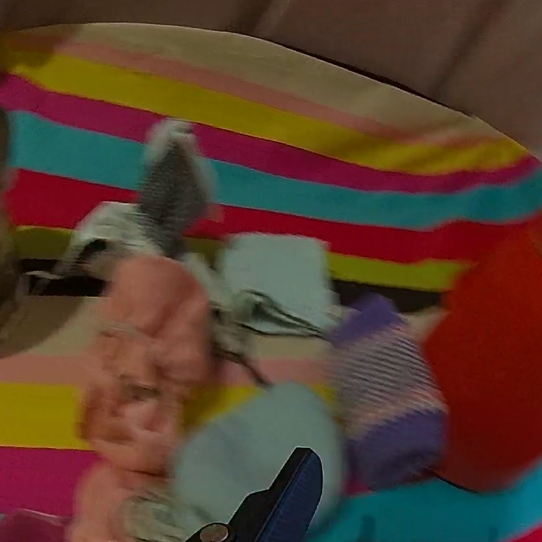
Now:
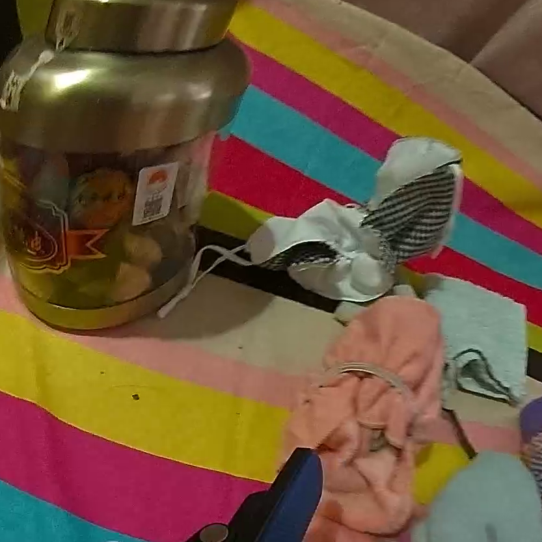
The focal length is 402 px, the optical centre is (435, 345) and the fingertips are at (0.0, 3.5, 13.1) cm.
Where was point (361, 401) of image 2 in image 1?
[108, 357]
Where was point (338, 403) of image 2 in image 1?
[95, 363]
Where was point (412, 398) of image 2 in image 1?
[151, 343]
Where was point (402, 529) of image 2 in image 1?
[167, 464]
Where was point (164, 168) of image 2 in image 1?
out of view
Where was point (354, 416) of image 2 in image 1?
[105, 371]
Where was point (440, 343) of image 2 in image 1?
[196, 292]
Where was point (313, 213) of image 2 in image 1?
[97, 217]
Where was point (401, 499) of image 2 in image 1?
[157, 434]
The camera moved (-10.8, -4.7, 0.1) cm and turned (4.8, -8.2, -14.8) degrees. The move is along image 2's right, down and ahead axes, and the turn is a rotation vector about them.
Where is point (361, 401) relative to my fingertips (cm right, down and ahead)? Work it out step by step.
Match in image 1: (108, 357)
Lens distortion: too large to triangulate
Depth ≈ 18.3 cm
Right of the camera = (x − centre x) × depth / focal length = (361 − 435) × 18.3 / 402 = -3.4 cm
Down from the camera = (y − centre y) × depth / focal length = (401 − 345) × 18.3 / 402 = 2.5 cm
From the fingertips = (right, down, depth) − fingertips = (-3.4, 2.5, 18.3) − (0.0, 3.5, 13.1) = (-3.4, -1.0, 5.2) cm
Would closing now pinch that exact spot? no
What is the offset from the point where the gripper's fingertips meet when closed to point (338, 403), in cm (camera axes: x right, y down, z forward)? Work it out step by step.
Match in image 1: (95, 363)
Lens distortion: too large to triangulate
Depth ≈ 17.9 cm
Right of the camera ≈ -4.5 cm
Down from the camera ≈ 2.7 cm
From the fingertips = (right, down, depth) − fingertips = (-4.5, 2.7, 17.9) − (0.0, 3.5, 13.1) = (-4.5, -0.8, 4.8) cm
Would closing now pinch that exact spot? no
